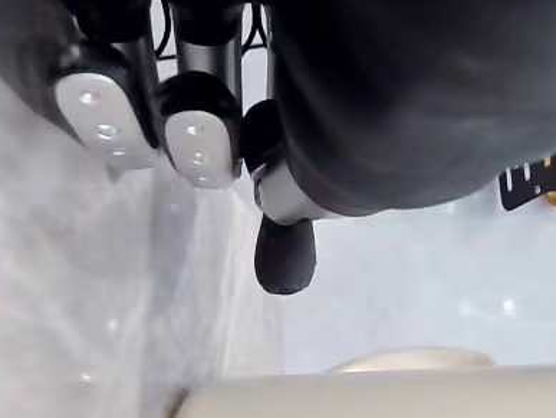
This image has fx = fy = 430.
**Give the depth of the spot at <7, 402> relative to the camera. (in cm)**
7.7 cm.

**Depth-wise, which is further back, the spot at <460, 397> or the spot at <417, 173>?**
The spot at <460, 397>.

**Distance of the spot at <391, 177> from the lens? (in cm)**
7.7 cm.

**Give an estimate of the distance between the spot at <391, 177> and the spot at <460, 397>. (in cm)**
8.4 cm.

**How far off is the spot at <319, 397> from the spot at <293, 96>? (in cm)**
9.6 cm.

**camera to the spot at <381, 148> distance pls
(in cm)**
6.9 cm.

